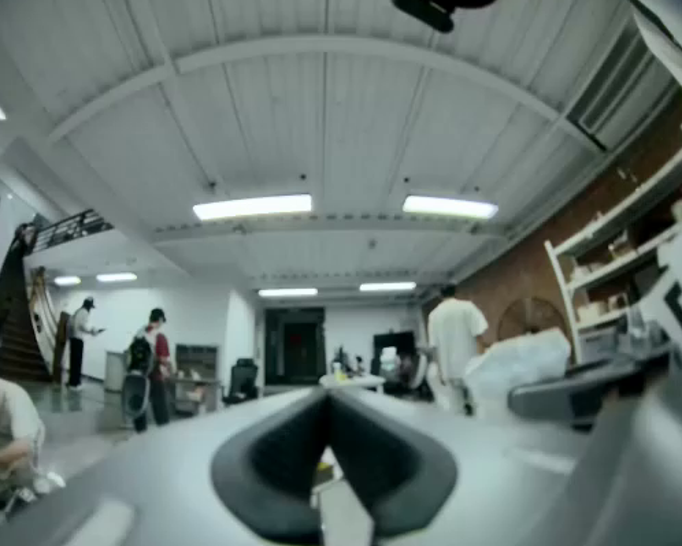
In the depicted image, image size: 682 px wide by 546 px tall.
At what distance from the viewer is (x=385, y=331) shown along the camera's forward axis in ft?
18.14

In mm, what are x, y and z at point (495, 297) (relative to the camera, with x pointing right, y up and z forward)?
(3059, -447, 3586)

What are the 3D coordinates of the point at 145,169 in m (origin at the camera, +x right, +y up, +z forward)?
(-2.014, 1.147, 1.506)

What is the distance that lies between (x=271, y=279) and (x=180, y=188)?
2.78 m

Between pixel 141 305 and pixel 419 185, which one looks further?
pixel 141 305

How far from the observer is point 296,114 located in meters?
1.45

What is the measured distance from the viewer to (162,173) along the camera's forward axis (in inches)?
63.88

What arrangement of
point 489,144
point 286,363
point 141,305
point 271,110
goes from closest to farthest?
point 271,110 → point 489,144 → point 141,305 → point 286,363

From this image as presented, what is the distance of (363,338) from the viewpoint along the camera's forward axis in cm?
542.2

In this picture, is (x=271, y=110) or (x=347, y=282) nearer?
(x=271, y=110)

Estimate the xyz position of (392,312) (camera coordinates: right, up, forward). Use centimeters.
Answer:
(147.7, -112.5, 574.7)

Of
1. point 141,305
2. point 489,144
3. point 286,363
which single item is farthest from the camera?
point 286,363

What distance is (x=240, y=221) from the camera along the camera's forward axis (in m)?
2.35

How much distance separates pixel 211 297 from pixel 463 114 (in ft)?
14.32

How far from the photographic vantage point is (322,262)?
393.6cm

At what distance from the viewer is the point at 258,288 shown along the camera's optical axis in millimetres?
4274

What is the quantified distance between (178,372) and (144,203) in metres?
2.74

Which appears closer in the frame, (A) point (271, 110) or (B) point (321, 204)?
(A) point (271, 110)

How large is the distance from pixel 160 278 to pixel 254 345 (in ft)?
8.44

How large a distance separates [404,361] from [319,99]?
4.89 meters

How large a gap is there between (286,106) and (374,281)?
12.709 feet

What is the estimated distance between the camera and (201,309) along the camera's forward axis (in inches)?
125.78

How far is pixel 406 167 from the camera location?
6.815ft
